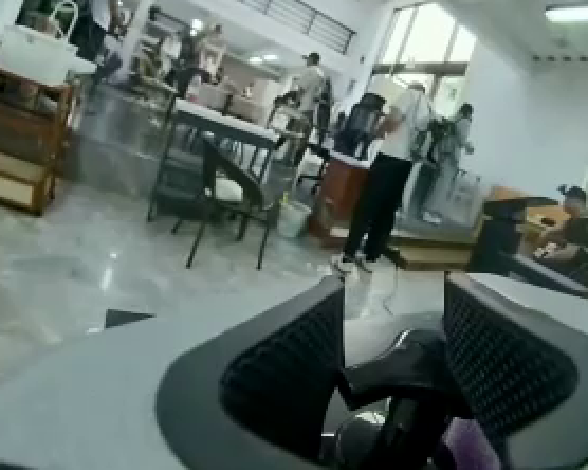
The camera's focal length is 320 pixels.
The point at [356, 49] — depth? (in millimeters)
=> 5137 millimeters
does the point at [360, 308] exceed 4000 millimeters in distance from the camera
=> no
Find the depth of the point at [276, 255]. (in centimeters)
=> 235.8 centimeters
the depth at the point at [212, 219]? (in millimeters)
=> 2558 millimeters
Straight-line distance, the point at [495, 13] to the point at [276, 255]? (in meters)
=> 3.454 meters
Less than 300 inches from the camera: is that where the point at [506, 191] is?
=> yes
